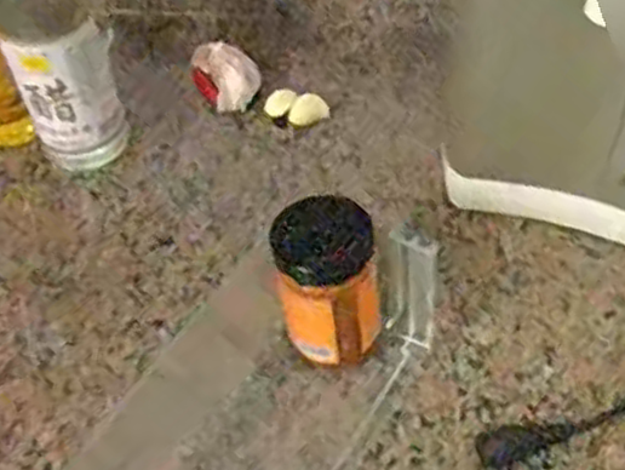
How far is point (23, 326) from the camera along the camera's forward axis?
59.5cm

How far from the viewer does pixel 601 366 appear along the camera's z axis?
21.55 inches

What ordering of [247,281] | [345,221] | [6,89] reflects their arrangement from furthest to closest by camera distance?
[6,89] → [247,281] → [345,221]

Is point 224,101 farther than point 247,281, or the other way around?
point 224,101

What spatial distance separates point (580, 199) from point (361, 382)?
0.201 metres

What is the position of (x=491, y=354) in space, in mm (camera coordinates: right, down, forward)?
(117, 78, 560)

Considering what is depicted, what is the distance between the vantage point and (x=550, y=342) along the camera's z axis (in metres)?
0.562

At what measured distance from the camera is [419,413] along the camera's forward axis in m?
0.535

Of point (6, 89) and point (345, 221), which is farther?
point (6, 89)

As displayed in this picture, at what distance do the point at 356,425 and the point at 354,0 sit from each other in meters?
0.376

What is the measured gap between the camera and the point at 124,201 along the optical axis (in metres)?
0.663

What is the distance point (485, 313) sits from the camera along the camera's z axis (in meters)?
0.577

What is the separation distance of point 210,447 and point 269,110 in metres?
0.279

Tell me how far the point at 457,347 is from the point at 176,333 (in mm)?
189

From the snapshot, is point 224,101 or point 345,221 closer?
point 345,221

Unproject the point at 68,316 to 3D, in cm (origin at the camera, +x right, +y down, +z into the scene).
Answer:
(-16.4, 5.6, 59.9)

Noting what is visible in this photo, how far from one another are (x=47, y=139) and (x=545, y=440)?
400 mm

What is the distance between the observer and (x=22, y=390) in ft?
1.844

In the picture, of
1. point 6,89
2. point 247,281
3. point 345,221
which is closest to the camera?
point 345,221

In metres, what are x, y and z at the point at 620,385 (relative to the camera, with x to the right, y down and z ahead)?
(0.195, 0.095, 0.539)

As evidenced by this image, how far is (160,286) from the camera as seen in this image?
614 mm

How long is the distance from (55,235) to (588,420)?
1.288 ft

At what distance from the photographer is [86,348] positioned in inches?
22.93
